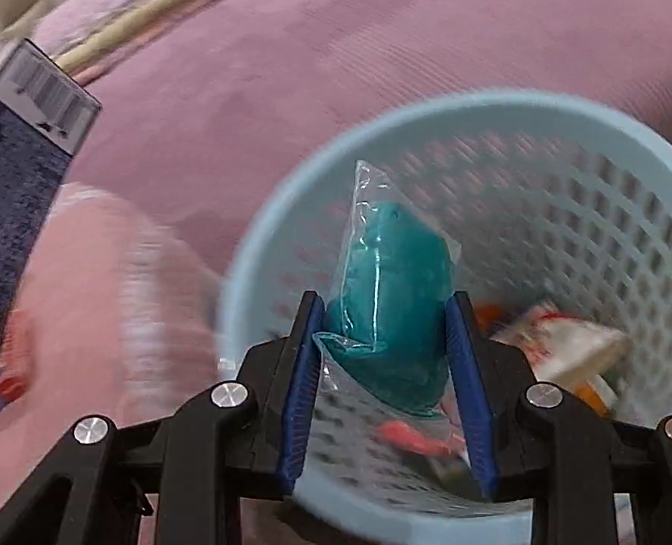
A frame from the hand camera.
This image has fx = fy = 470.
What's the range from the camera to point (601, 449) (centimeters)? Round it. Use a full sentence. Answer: Relative to the camera, point (601, 449) sits at a depth of 6 cm.
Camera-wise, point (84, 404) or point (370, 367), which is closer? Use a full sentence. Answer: Between point (84, 404) and point (370, 367), the one that comes first in depth is point (370, 367).
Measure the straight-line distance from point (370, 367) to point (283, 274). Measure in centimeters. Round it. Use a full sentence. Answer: The distance separating point (370, 367) and point (283, 274) is roughly 18 cm.
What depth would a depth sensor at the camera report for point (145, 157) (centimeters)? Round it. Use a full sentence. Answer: The z-distance from the camera to point (145, 157) is 80 cm.
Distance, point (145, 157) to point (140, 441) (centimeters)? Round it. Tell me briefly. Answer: Straight-line distance, point (145, 157) to point (140, 441): 82 cm.
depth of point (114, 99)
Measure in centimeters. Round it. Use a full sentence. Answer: The camera is separated from point (114, 99) by 109 cm.
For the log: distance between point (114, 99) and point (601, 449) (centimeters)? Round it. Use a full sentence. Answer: Measured point to point, point (114, 99) and point (601, 449) are 130 cm apart.
